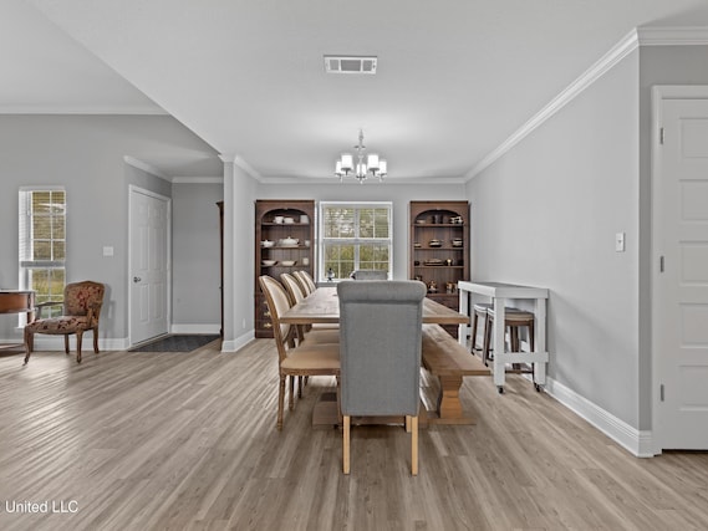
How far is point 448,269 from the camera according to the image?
712cm

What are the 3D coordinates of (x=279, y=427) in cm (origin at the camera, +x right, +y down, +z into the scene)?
(-49, 106, 293)

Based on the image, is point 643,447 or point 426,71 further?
point 426,71

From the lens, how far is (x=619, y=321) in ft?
8.98

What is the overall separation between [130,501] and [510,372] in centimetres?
307

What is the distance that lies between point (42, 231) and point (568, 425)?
642 cm

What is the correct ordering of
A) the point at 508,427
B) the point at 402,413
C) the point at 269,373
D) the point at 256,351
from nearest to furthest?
the point at 402,413 < the point at 508,427 < the point at 269,373 < the point at 256,351

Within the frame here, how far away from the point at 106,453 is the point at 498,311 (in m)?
3.02

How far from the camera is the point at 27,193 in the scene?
5.91m

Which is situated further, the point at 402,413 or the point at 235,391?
the point at 235,391

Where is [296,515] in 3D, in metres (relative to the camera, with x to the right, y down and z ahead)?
(-0.25, 1.08, 1.93)

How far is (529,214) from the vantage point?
14.3ft

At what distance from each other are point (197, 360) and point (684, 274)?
15.5 feet

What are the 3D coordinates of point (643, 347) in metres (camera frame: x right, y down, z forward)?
(1.70, 0.48, 2.55)

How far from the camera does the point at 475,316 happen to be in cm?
488

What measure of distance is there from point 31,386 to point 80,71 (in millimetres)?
3061

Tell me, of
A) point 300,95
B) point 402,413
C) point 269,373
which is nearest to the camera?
point 402,413

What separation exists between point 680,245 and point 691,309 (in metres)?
0.37

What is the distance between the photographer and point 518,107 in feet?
12.5

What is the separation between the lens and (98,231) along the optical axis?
5816 millimetres

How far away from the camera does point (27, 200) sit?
5.92 m

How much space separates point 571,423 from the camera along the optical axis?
3.04 meters

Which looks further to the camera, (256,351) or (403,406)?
(256,351)
